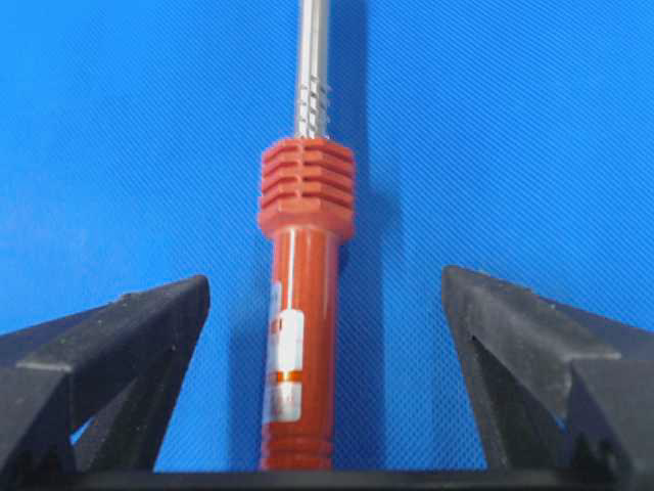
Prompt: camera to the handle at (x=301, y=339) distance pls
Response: Estimated at 12.6 centimeters.

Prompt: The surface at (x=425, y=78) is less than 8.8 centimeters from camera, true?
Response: No

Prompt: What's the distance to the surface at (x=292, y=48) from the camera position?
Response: I'd say 17.2 centimeters.

